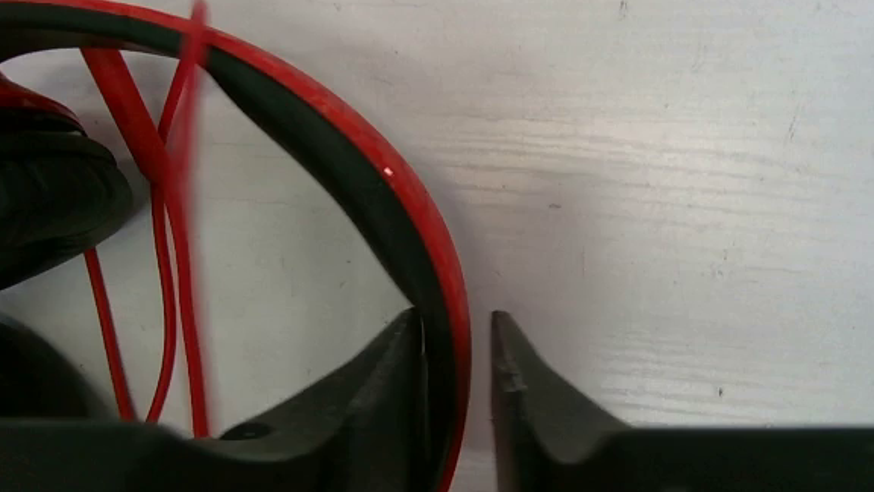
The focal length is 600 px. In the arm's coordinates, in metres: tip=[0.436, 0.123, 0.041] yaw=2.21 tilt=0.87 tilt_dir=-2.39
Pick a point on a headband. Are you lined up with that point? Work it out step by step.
Headband: pixel (345, 138)
Spot straight below the gripper: (457, 325)
Gap right in the image: about -0.029 m
Gap up in the image: about 0.046 m
Image right, in the arm's axes = (cos(yaw), sin(yaw)) = (cos(2.21), sin(2.21)) = (-0.597, 0.803)
Image up, in the arm's axes = (-sin(yaw), cos(yaw)) = (-0.803, -0.597)
Move = gap right * image right + gap up * image up = -0.029 * (-0.597, 0.803) + 0.046 * (-0.803, -0.597) = (-0.020, -0.051) m
New position = tip + move = (0.436, 0.123) + (-0.020, -0.051) = (0.416, 0.072) m
Distance to move = sqrt((-0.020)^2 + (-0.051)^2) = 0.055 m
Lined up (within 0.02 m)? 0.055 >= 0.02, so no
